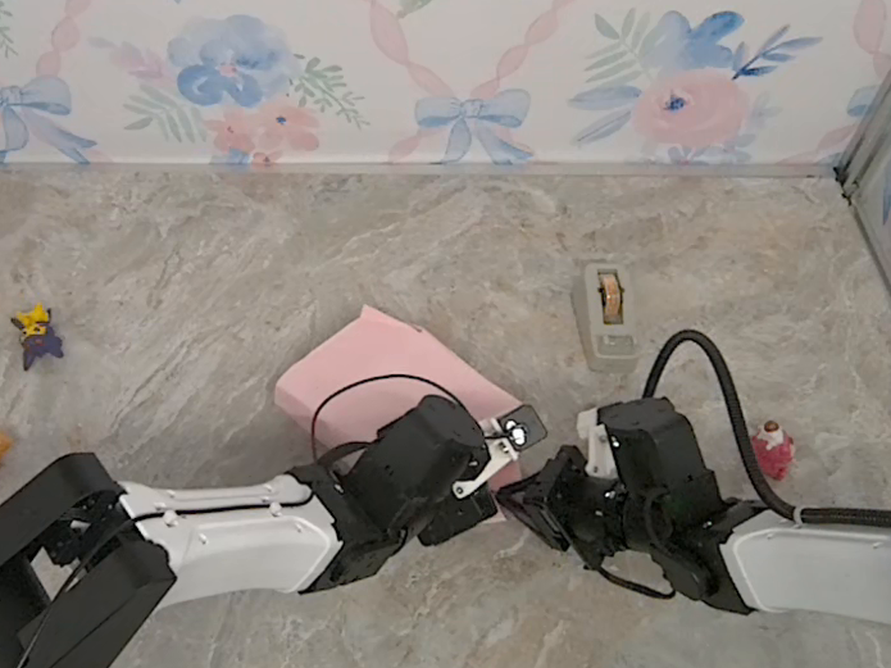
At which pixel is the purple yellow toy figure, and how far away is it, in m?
(37, 337), 1.044 m
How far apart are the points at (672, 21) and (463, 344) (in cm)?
45.4
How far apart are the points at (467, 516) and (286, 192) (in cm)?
55.0
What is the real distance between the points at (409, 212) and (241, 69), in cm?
27.3
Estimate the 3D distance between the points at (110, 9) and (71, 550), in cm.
74.3
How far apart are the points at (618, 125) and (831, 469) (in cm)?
49.7
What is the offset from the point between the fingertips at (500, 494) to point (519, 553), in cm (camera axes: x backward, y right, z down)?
1.1, 1.7, 5.4
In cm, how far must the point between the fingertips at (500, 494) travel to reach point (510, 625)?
12.0
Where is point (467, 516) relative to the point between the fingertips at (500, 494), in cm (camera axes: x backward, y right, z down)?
12.4, -4.9, -1.1
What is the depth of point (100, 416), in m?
1.016
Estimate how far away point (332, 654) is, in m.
0.859
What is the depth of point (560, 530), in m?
0.839
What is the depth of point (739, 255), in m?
1.171
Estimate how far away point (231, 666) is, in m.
0.850
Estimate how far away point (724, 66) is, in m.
1.173
